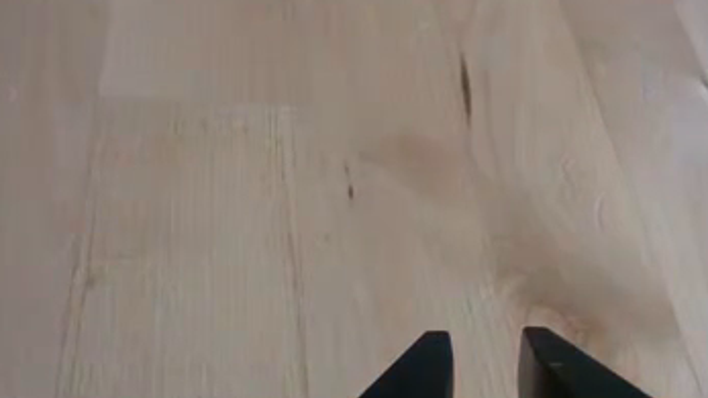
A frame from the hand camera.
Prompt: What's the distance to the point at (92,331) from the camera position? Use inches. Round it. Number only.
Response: 5

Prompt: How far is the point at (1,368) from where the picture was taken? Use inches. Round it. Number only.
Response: 5

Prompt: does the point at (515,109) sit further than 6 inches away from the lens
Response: yes

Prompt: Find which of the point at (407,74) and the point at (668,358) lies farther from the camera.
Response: point at (407,74)

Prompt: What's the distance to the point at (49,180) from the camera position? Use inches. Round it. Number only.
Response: 6

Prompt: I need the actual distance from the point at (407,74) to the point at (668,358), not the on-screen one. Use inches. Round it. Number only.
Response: 4

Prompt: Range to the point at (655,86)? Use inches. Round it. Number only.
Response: 8

